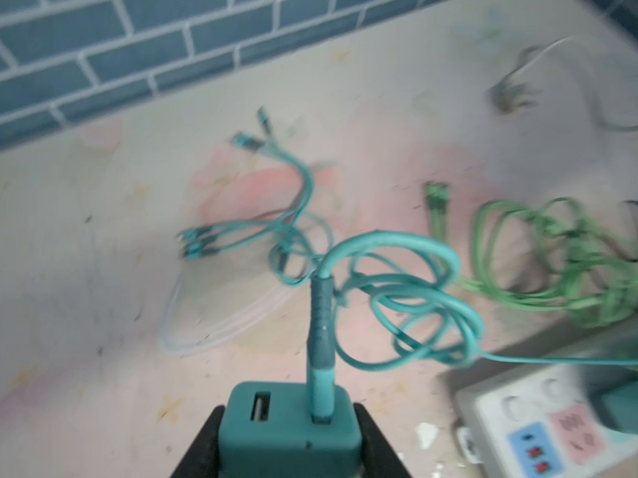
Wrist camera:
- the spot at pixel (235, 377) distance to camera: 23.3 centimeters
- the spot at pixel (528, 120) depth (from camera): 42.1 centimeters
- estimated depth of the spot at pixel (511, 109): 42.5 centimeters
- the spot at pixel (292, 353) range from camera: 25.0 centimeters
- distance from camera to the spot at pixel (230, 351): 24.0 centimeters
